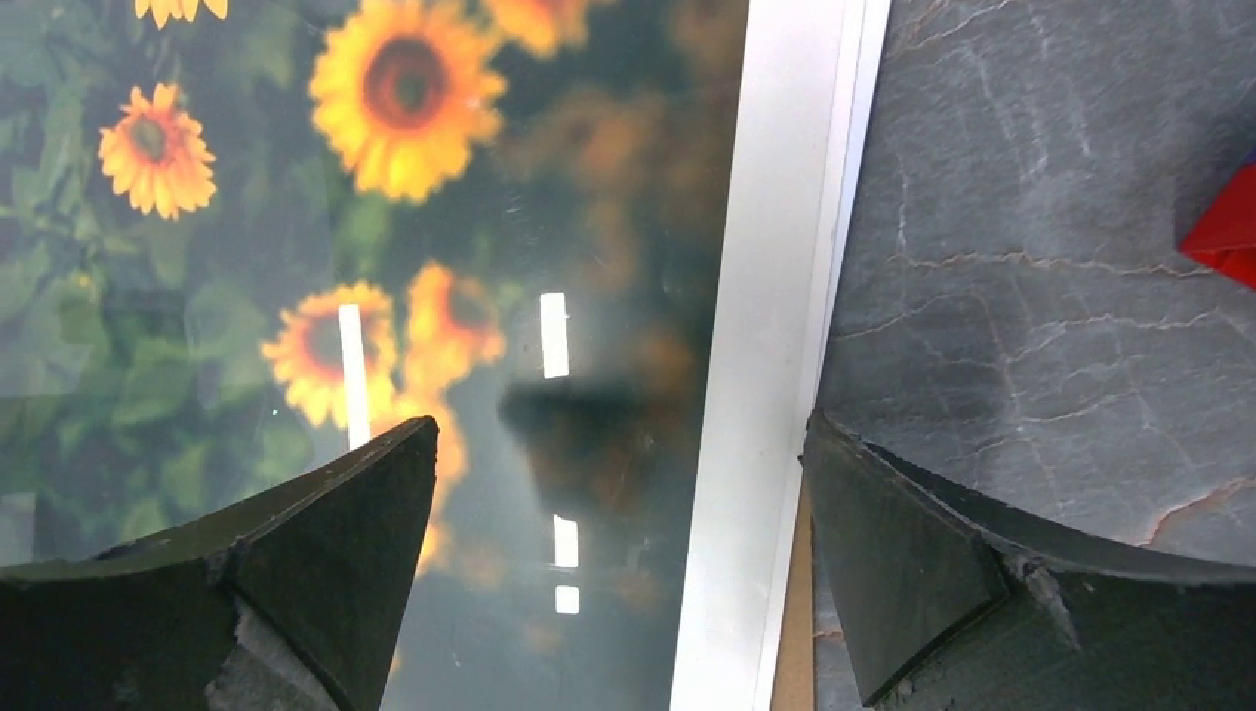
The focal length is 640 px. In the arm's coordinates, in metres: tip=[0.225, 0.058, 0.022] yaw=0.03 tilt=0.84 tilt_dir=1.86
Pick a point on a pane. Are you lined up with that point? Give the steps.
Pane: pixel (363, 206)
Spot straight below the gripper: (634, 419)
Offset right in the picture ≈ -0.077 m
Offset up in the picture ≈ 0.056 m
Picture right, in the arm's axes = (cos(yaw), sin(yaw)) = (cos(0.03), sin(0.03)) = (1.000, 0.030)
Picture up, in the arm's axes = (-sin(yaw), cos(yaw)) = (-0.030, 1.000)
Move = offset right × picture right + offset up × picture up = -0.077 × (1.000, 0.030) + 0.056 × (-0.030, 1.000) = (-0.079, 0.054) m
Goal = tip + move = (0.225, 0.058) + (-0.079, 0.054) = (0.146, 0.112) m
Length of the move = √((-0.079)² + 0.054²) = 0.096 m
Lined up (within 0.02 m)? 0.096 ≥ 0.02, so no
